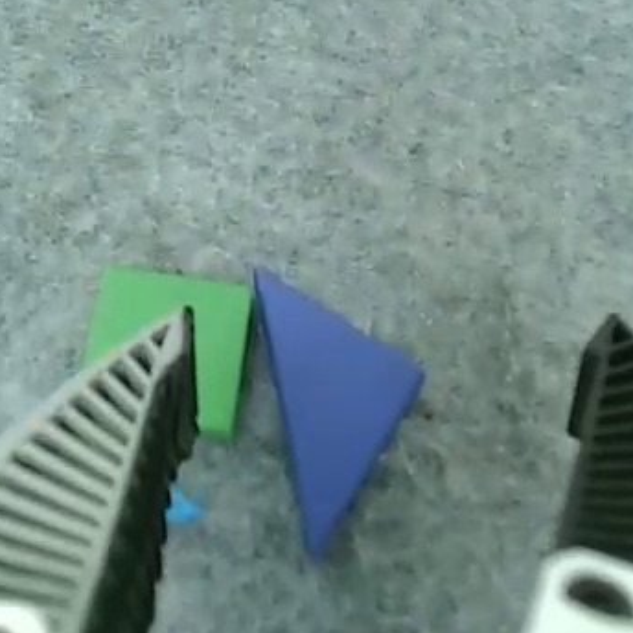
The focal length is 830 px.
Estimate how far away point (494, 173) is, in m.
0.24
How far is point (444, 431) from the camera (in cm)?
19.8
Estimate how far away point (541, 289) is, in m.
0.22
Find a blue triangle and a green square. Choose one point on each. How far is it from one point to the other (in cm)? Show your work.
Blue triangle: at (348, 389), depth ≈ 18.9 cm
Green square: at (135, 299), depth ≈ 19.0 cm
Offset across the image ≈ 5.3 cm
Depth offset = 19.0 - 18.9 = 0.1 cm
Total distance = √(offset across the image² + depth offset²) = √(5.3² + 0.1²) = 5.3 cm
